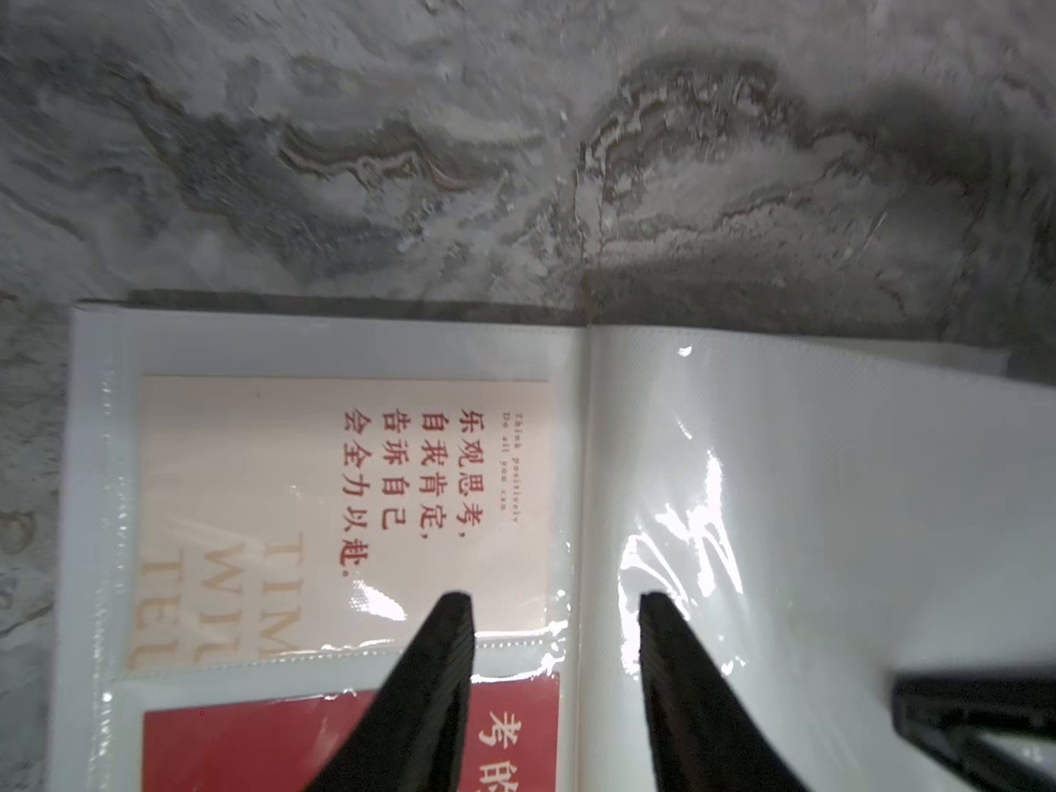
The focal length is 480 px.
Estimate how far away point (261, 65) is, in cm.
18.6
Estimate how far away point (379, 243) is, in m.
0.194
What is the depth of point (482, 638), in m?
0.186
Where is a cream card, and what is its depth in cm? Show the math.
Position in the image: (334, 498)
Opposite edges: (137, 524), (549, 531)
Size in the image = √((549 - 137)² + (531 - 524)²) = 412 px
True size ≈ 14.5 cm
Distance = focal length · true size / size in the image = 480 · 14.5 / 412 = 16.9 cm
